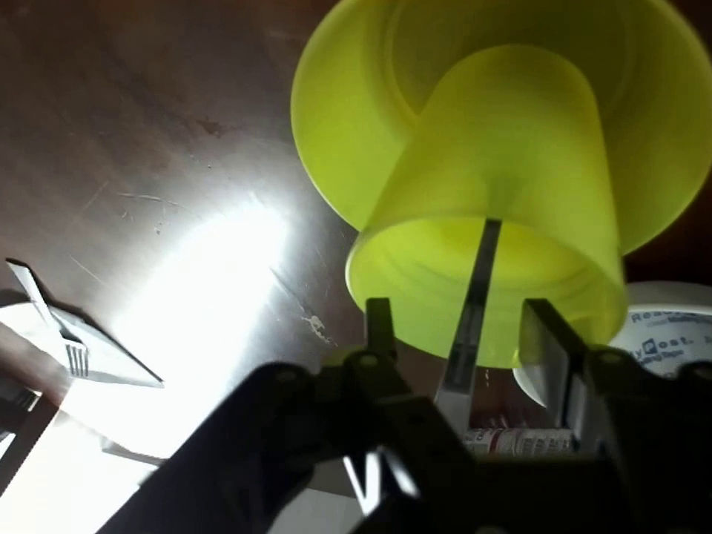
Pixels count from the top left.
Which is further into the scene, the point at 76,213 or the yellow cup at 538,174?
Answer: The point at 76,213 sits farther back.
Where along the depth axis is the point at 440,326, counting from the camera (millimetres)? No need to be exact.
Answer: The depth is 190mm.
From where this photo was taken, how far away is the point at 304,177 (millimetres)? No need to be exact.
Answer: It's roughly 271mm from the lens.
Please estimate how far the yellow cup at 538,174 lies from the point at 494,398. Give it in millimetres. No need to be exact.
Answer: Just about 315mm.
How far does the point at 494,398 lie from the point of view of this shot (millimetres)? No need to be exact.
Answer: Roughly 416mm from the viewpoint.
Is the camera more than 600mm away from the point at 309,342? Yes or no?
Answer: no
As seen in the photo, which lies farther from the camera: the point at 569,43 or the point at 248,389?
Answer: That would be the point at 569,43.
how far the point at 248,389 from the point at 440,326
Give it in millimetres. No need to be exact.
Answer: It comes to 94mm.
